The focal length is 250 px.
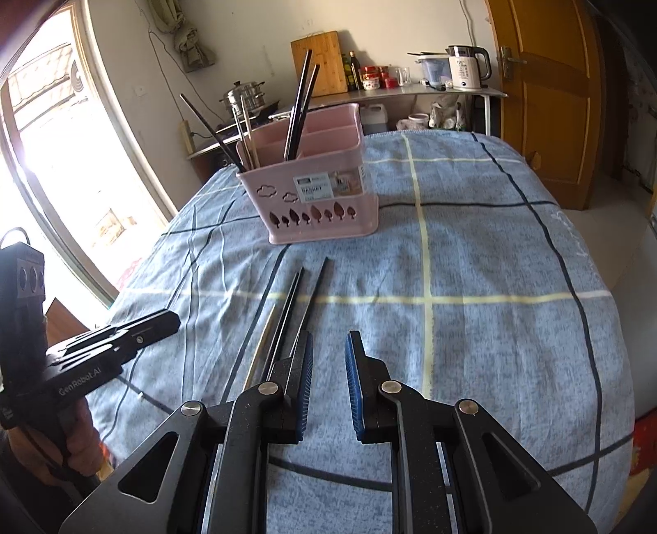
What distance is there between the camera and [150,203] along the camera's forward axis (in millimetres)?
1264

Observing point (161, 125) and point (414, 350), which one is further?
point (161, 125)

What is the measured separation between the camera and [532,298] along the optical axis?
176 millimetres

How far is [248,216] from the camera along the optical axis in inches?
16.08

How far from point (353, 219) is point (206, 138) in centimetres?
168.7

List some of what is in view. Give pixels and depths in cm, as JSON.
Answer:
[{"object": "basket", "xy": [316, 193], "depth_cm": 26.9}]

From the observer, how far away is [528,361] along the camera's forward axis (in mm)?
146

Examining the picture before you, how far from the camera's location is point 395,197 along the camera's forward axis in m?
0.334

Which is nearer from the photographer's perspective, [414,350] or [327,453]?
[327,453]

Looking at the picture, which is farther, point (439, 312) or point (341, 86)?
point (341, 86)

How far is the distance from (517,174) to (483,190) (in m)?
0.100

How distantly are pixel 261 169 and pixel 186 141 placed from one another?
1.506m

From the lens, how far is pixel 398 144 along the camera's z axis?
18.20 inches

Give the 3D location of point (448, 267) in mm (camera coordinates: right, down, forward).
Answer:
(119, -9, 229)

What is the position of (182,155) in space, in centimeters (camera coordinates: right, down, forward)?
(-92.0, -76.5, 128.7)

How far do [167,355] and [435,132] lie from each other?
641 mm

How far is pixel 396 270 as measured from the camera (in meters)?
0.243

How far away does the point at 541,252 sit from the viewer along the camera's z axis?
0.658 ft
